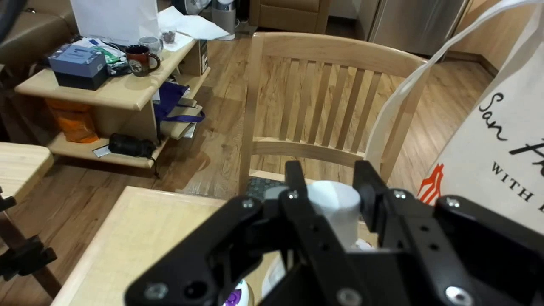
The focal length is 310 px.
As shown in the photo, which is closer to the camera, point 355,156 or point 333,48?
point 333,48

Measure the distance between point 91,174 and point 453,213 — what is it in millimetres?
1602

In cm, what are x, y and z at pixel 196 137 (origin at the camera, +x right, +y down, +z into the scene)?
(-42.4, -8.9, 171.1)

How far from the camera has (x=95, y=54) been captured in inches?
48.98

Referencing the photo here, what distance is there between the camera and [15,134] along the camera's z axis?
144.8 cm

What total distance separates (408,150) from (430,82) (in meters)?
0.972

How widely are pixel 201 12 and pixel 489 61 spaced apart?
2388 millimetres

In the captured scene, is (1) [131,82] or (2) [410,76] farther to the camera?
(1) [131,82]

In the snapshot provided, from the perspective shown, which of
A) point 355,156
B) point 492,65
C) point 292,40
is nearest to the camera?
point 292,40

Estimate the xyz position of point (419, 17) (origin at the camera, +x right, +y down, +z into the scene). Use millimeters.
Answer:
(1229, -1152, 2631)

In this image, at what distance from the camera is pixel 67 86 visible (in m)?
1.233

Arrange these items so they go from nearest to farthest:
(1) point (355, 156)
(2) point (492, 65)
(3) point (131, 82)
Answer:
(1) point (355, 156) → (3) point (131, 82) → (2) point (492, 65)

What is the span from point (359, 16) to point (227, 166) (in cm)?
227.0

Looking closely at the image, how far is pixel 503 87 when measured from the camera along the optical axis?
259 mm

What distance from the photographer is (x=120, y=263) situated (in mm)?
389

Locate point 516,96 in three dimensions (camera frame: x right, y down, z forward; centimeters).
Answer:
(18.7, -4.4, 24.1)

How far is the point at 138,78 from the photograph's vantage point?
1.332m

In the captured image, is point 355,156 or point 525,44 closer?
point 525,44

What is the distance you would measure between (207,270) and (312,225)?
35mm

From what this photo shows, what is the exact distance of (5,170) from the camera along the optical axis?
42.7cm

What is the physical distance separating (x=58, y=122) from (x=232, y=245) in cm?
156.3

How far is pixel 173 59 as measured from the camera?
4.877 feet

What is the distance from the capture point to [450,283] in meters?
0.073
